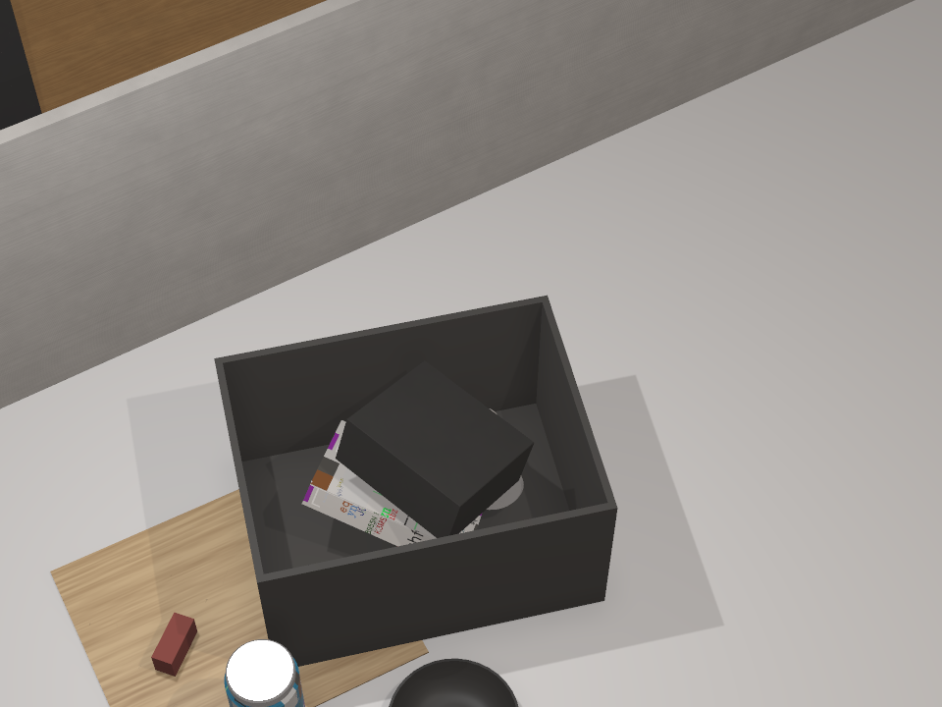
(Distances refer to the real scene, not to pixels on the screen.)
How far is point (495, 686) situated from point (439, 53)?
81.5 cm

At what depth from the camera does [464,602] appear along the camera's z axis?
2.050 m

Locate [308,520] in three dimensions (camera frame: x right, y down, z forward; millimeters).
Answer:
(-200, 206, 2192)

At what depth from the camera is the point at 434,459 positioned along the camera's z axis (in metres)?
2.003

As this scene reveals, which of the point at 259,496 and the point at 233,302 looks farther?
the point at 233,302

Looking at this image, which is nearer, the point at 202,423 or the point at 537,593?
the point at 537,593

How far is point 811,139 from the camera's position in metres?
2.564

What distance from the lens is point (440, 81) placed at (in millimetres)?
2349

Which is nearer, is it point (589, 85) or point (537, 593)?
point (537, 593)

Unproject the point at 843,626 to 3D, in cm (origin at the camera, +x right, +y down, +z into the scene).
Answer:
(44.3, 32.5, 211.8)

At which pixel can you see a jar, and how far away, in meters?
(263, 677), 1.916 meters

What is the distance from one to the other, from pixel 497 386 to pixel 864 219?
24.06 inches

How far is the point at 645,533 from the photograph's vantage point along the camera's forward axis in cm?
219.0

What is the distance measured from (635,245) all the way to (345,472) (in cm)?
58.4

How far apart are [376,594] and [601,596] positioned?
297 millimetres

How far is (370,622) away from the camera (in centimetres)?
203.4

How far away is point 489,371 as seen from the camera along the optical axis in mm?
2209

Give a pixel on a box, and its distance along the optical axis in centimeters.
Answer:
(434,451), 201.1 centimeters

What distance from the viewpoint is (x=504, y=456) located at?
2.032 metres
